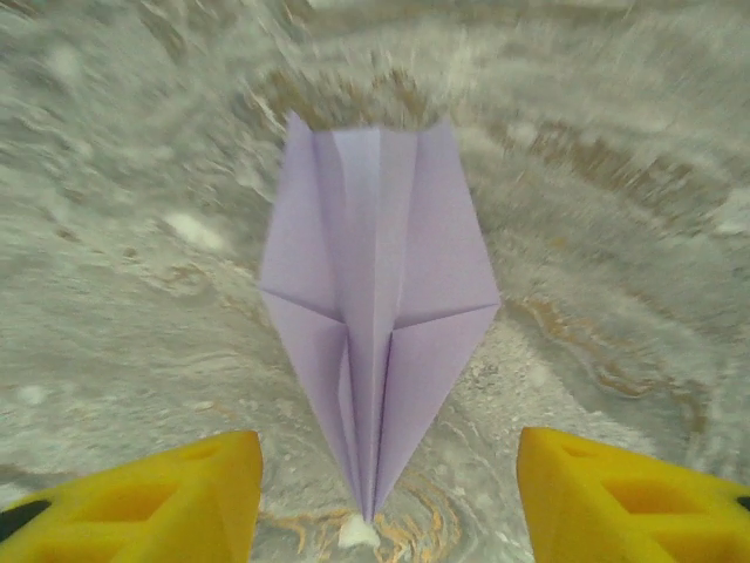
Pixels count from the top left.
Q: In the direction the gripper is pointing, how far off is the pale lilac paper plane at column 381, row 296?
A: Along the gripper's pointing direction, the pale lilac paper plane at column 381, row 296 lies ahead of the fingertips by 14.4cm.
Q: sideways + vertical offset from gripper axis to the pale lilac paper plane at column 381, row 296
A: In gripper coordinates, pointing the fingers straight at the pale lilac paper plane at column 381, row 296 calls for a shift of 0.3cm to the left and 3.8cm down.
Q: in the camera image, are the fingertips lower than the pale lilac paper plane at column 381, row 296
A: Yes.
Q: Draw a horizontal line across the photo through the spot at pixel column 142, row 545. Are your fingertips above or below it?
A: The fingertips appear above the spot at pixel column 142, row 545 in the photo.
